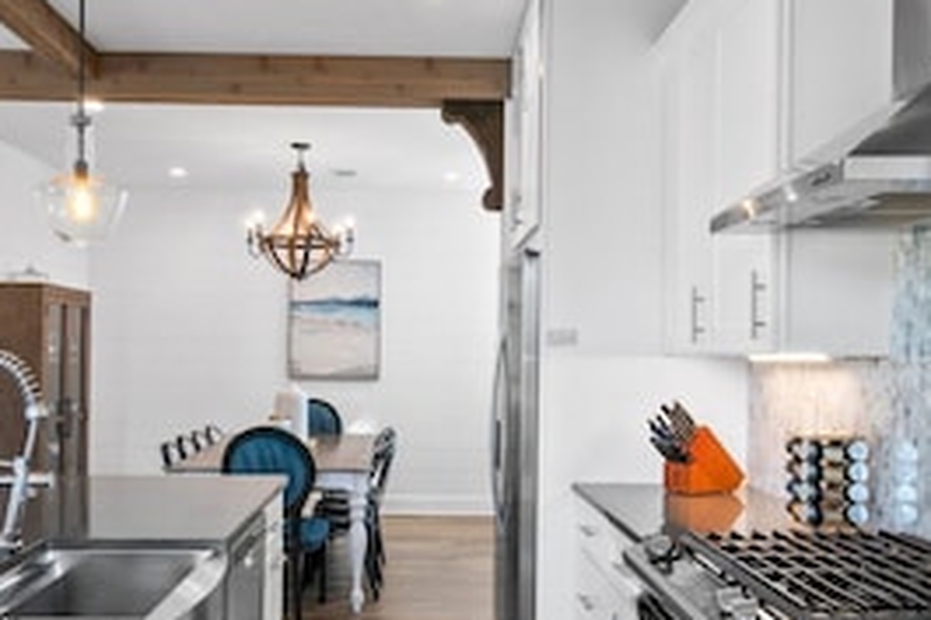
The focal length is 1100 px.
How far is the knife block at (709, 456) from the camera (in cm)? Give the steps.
Endpoints: (663, 473), (744, 473)
True size: about 26.3 cm
Apparent size = 744 - 663 = 81 px
Depth = focal length * true size / apparent size = 1100 * 26.3 / 81 = 357.2 cm
